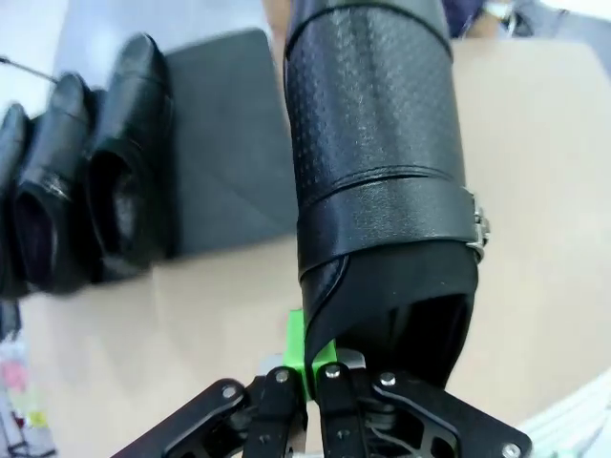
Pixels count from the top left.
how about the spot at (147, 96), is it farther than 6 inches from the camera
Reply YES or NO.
YES.
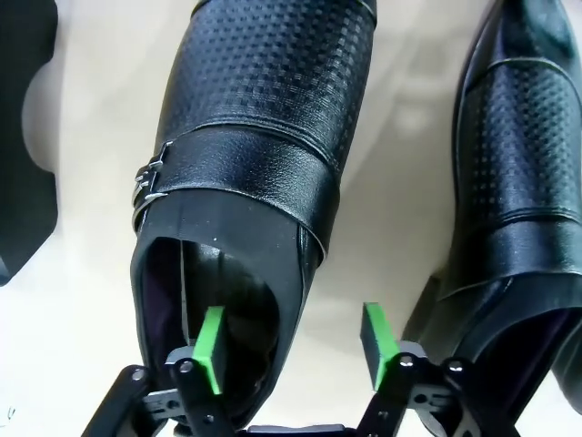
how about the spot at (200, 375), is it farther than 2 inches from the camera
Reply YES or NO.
YES.
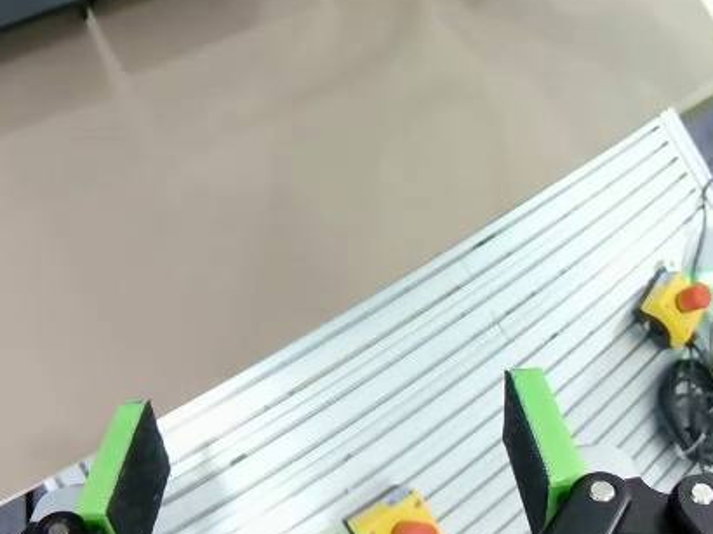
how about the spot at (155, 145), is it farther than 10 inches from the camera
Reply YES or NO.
YES.
